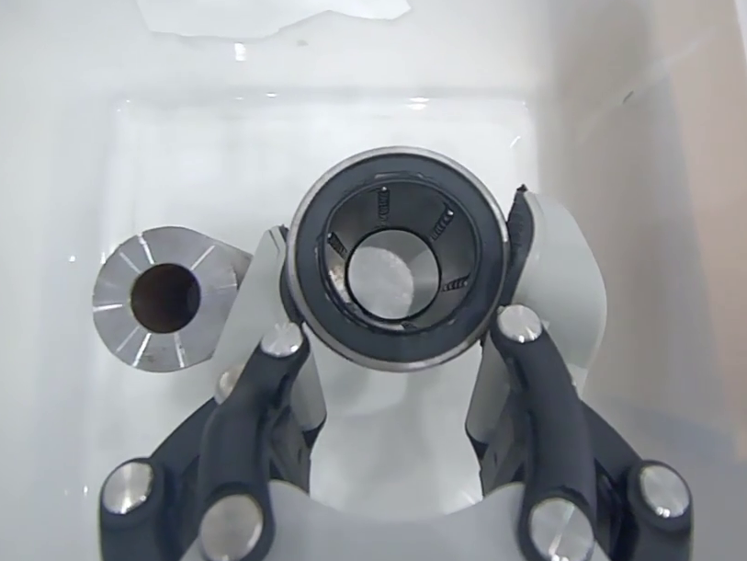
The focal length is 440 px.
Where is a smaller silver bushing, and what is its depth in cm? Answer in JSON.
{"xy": [163, 297], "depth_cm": 11.7}
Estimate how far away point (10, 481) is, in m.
0.130
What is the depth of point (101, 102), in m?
0.165
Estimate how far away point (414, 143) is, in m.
0.178
